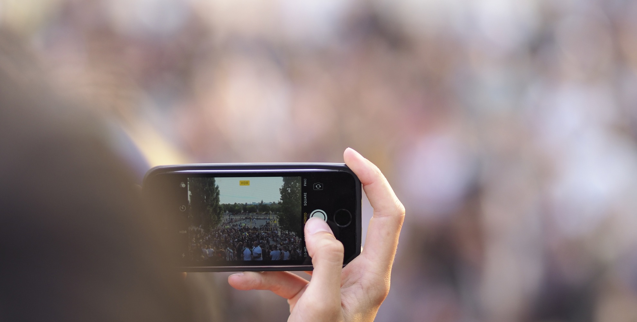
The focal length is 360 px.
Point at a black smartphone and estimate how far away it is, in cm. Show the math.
Position in the image: (252, 213)
Endpoints: (154, 215), (358, 209)
Size in the image = √((358 - 154)² + (215 - 209)²) = 204 px
Physical size ≈ 13.4 cm
Depth = focal length · physical size / size in the image = 360 · 13.4 / 204 = 23.6 cm
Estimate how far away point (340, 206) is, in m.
0.238
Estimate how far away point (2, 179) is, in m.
0.277
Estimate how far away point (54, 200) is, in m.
0.285
